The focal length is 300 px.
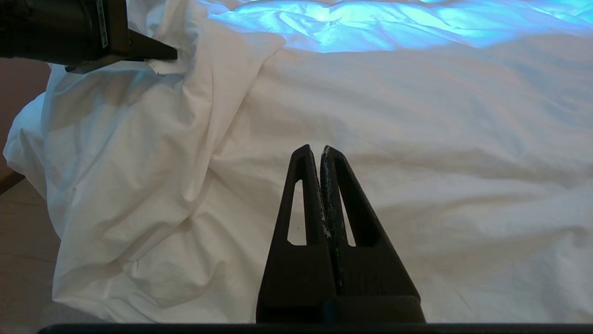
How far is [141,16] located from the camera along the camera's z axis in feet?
1.074

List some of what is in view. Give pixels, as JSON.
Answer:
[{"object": "duvet", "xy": [394, 102]}]

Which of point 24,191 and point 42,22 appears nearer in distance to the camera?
point 42,22

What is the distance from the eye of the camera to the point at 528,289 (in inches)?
10.40

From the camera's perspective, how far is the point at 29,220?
1.027 metres

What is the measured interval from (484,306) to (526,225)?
87 millimetres

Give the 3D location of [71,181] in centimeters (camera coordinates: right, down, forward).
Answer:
(-23.3, 1.4, 30.4)

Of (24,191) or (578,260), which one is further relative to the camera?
(24,191)

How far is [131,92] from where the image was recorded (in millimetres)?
325

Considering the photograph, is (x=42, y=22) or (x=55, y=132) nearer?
(x=42, y=22)

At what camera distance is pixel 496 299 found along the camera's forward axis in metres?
0.265

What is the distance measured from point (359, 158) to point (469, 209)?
0.120 meters

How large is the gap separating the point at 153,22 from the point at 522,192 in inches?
16.59

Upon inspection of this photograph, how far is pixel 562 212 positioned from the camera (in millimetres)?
282

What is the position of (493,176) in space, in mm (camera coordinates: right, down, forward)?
(205, 9, 308)

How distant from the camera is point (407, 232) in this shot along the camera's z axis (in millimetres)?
293

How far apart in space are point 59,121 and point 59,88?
0.039 meters

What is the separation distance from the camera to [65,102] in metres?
0.318
